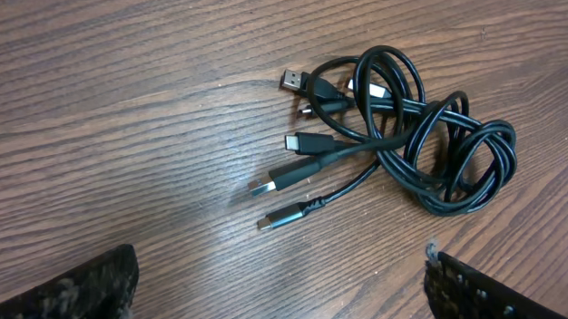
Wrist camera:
depth of the flat plug located at (262, 188)
0.147 m.

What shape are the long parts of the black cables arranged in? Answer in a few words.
Tangled, rounded loops

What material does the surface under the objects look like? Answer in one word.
Wood

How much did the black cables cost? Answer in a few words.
Can't tell from the photo

I need to know which is nearer the camera, the narrower plug located at (297, 142) or the thin plug located at (271, 222).
The narrower plug.

